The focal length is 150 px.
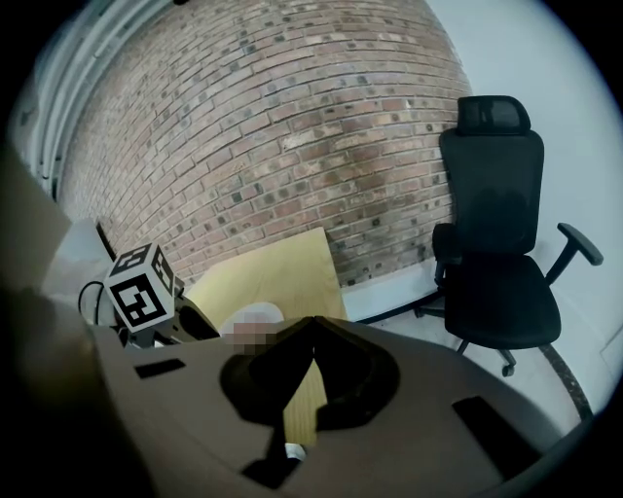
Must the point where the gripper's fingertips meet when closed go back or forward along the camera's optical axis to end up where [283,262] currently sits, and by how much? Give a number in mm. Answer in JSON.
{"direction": "forward", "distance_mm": 339}

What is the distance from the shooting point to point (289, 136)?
47.1cm

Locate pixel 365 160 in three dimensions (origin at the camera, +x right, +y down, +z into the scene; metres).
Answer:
(0.208, -0.331, 0.514)

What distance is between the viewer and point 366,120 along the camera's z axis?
1.459 ft

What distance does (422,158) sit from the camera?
50.1 cm

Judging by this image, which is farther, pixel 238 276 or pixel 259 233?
pixel 259 233

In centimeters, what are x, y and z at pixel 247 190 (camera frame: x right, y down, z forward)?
(-26.5, -21.9, 55.1)

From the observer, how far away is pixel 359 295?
793 millimetres

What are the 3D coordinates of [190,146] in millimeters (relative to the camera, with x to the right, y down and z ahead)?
(-520, -415, 444)

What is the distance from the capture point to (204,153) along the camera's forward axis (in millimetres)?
467

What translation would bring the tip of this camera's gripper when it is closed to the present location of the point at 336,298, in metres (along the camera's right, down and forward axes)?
(0.049, 0.044, 0.145)

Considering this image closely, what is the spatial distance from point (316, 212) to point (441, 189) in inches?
24.88

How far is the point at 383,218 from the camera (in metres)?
0.622

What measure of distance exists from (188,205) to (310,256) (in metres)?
0.630

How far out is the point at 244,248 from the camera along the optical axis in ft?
2.182

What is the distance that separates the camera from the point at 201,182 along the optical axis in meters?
0.519

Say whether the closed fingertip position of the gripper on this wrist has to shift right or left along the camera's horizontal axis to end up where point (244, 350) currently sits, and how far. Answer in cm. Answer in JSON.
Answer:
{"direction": "left", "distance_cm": 2.5}

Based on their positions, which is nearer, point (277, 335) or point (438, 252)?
point (277, 335)

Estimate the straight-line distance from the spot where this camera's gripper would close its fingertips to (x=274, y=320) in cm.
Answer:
16.3

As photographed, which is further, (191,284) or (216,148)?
(191,284)

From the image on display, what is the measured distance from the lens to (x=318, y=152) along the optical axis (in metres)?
0.501

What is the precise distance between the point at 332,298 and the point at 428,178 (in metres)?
0.701

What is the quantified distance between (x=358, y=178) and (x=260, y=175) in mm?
391

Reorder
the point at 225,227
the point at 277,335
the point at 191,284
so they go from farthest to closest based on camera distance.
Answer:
the point at 191,284
the point at 225,227
the point at 277,335

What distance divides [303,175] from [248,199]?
24.6cm

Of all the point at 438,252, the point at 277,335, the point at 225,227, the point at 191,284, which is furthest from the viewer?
the point at 191,284

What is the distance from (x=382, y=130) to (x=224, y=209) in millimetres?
734
